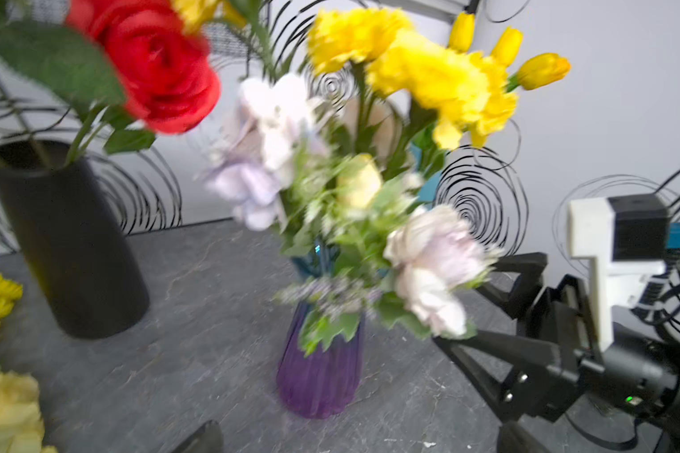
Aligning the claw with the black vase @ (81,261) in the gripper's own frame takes 30 cm left and 6 cm down.
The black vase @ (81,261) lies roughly 38 cm from the fingertips.
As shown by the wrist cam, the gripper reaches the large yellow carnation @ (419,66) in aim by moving up.
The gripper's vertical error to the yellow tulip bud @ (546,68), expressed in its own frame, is 12 cm up.
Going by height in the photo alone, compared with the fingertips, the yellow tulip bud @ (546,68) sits higher.
